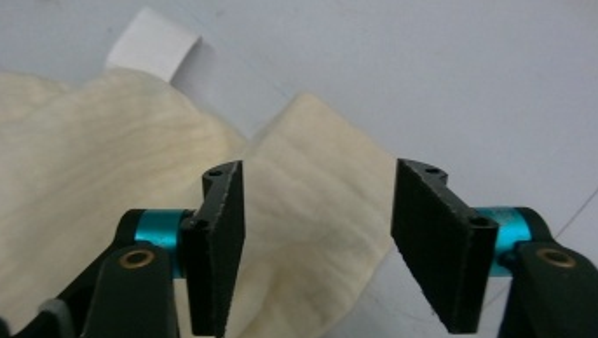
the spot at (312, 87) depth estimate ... 18 cm.
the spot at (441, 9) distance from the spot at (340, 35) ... 5 cm.
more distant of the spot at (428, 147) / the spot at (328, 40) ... The spot at (328, 40).
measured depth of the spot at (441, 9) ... 20 cm.
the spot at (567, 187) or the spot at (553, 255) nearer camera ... The spot at (553, 255).
